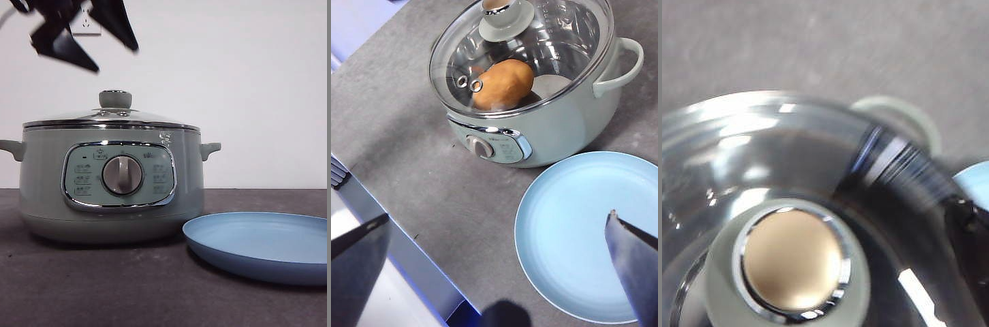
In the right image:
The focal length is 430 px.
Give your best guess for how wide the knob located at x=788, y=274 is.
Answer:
Maybe 4.0 centimeters.
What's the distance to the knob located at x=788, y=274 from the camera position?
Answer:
Close to 16.7 centimeters.
